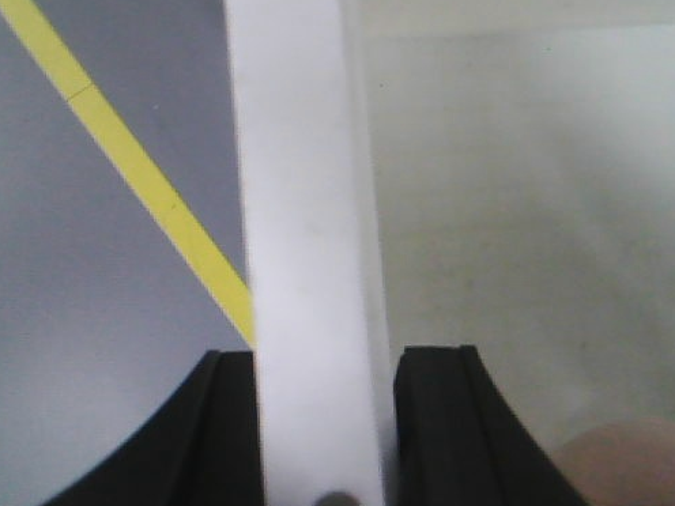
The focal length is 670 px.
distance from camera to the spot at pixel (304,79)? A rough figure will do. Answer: Roughly 9 cm
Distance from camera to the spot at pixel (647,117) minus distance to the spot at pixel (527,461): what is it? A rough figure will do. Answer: Roughly 24 cm
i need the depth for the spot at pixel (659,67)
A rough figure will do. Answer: Roughly 33 cm
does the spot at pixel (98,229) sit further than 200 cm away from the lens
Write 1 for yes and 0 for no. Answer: 0
